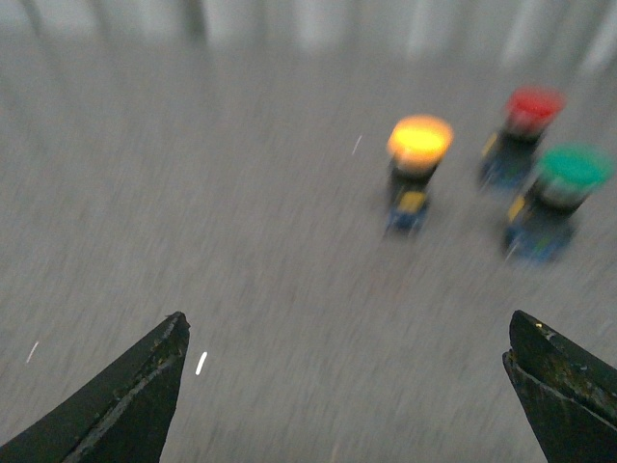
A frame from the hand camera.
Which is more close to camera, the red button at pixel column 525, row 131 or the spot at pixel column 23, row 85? I'd say the red button at pixel column 525, row 131.
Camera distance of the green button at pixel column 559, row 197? Around 8.6 inches.
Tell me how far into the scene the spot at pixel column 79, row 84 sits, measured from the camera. Approximately 19.7 inches.
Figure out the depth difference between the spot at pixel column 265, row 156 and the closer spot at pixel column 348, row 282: 4.4 inches.
